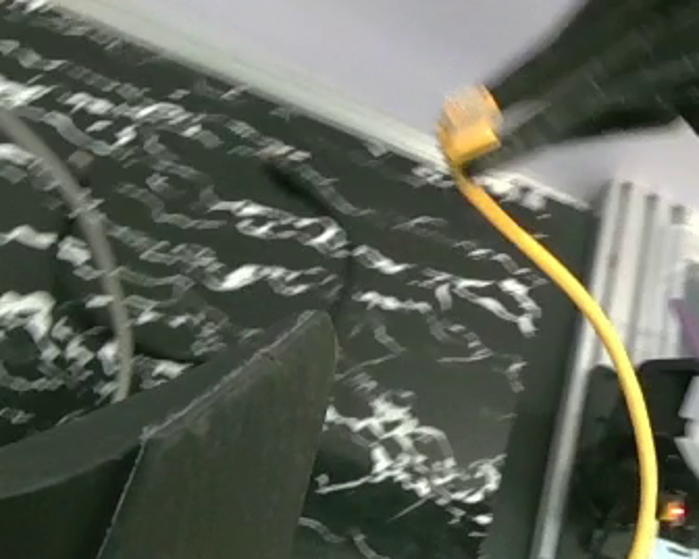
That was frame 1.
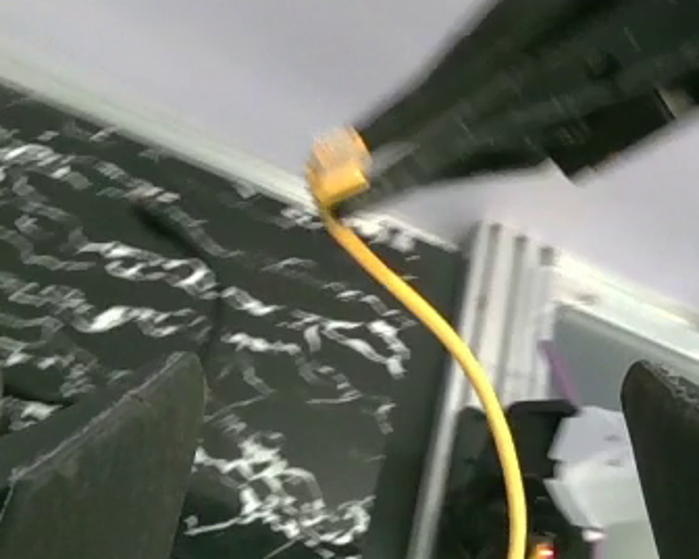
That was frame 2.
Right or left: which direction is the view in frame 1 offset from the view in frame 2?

left

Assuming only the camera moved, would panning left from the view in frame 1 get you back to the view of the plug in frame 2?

no

